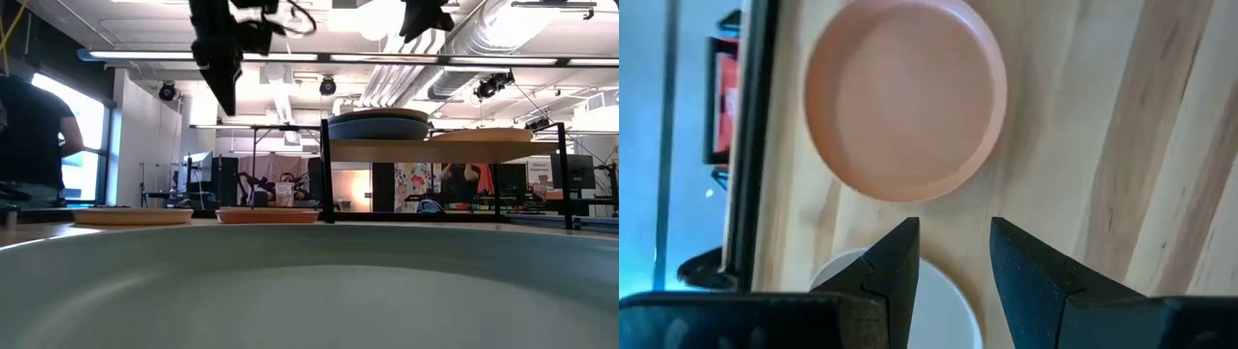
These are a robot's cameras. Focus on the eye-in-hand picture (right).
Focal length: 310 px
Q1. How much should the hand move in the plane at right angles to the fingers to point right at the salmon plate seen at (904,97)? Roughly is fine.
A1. left by 0.03 metres, up by 0.03 metres

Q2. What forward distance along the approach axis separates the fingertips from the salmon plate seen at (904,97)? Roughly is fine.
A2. around 0.20 metres

